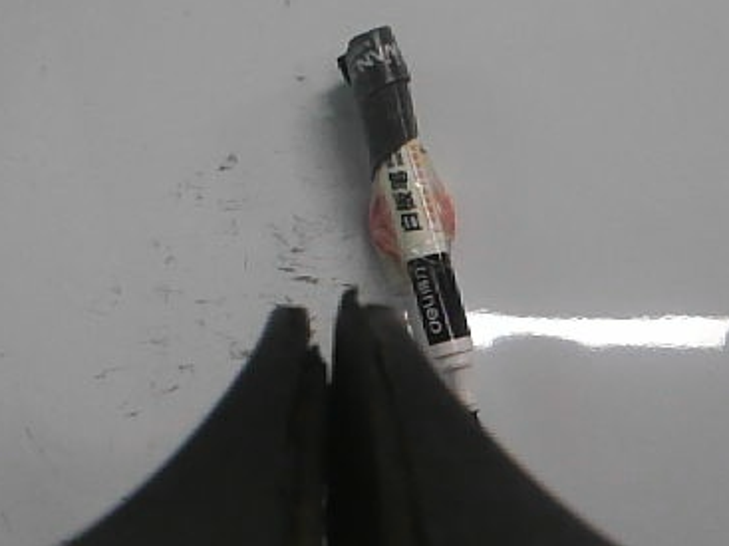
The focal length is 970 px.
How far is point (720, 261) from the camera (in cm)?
34.1
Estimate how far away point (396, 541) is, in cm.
7.3
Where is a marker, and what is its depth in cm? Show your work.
Pixel: (410, 209)
Opposite edges: (369, 228), (453, 212)
Apparent span = sqrt((453 - 369)**2 + (228 - 212)**2) = 86 px
True span ~ 2.9 cm
Depth = focal length * true span / apparent span = 970 * 2.9 / 86 = 32.7 cm
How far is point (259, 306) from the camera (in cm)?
33.8
